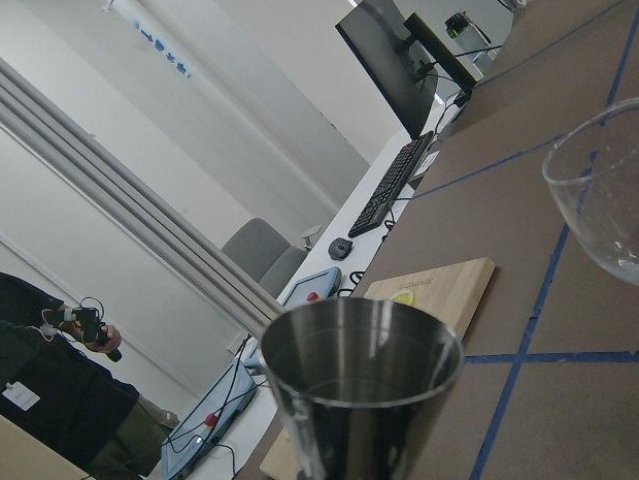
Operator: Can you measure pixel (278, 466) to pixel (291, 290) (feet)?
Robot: Roughly 2.6 ft.
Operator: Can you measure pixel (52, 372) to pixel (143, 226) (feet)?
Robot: Roughly 3.4 ft.
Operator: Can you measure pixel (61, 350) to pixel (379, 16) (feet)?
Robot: Roughly 4.5 ft.
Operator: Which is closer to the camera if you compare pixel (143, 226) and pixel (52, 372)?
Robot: Pixel (143, 226).
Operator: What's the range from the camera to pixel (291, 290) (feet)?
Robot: Roughly 4.5 ft.
